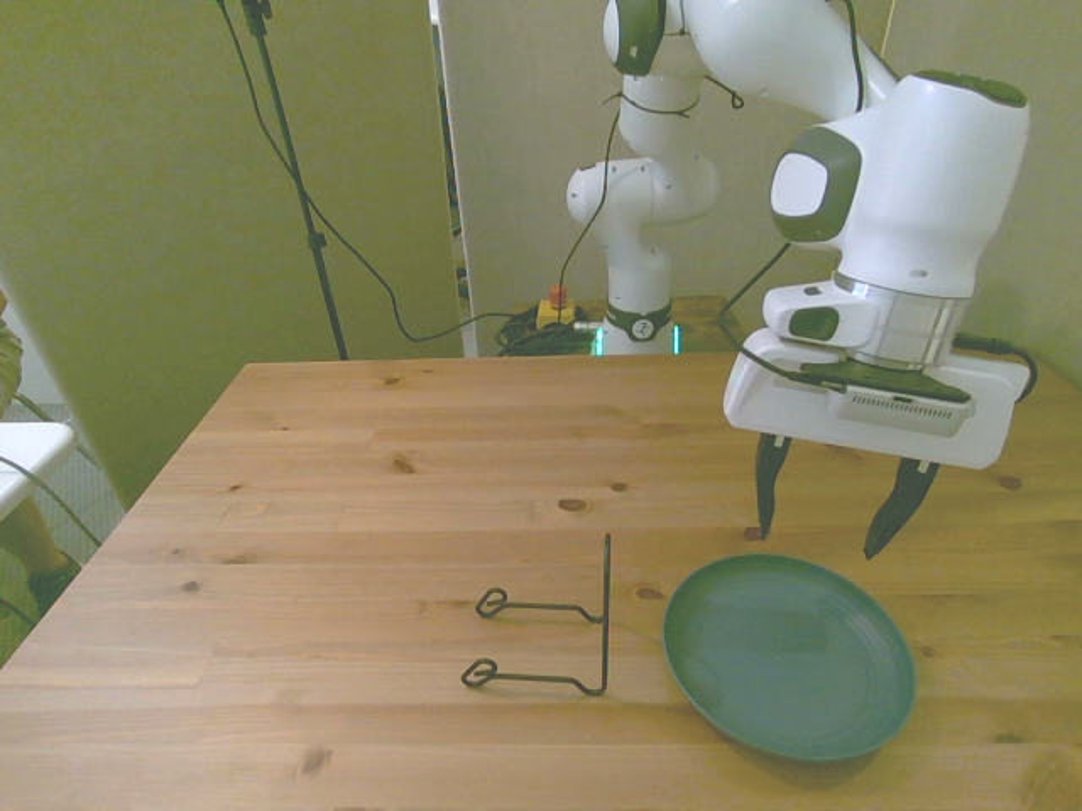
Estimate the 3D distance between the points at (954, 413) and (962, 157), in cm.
17.8
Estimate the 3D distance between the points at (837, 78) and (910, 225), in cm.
26.3
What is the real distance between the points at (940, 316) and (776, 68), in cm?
31.2
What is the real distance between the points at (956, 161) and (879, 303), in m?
0.091
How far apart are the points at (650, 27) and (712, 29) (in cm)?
13.5
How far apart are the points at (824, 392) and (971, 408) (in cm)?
10.0
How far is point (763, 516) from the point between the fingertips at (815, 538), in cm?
5.2
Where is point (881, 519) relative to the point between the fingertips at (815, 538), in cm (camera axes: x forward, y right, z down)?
-2.7, 4.1, -2.0
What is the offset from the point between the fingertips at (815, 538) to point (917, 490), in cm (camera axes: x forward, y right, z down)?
-4.4, 5.9, -4.5
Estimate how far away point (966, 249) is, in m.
0.410
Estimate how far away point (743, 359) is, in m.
0.482
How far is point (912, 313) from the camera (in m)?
0.424
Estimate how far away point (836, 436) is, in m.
0.491
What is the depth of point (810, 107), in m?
0.626
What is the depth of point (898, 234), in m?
0.418
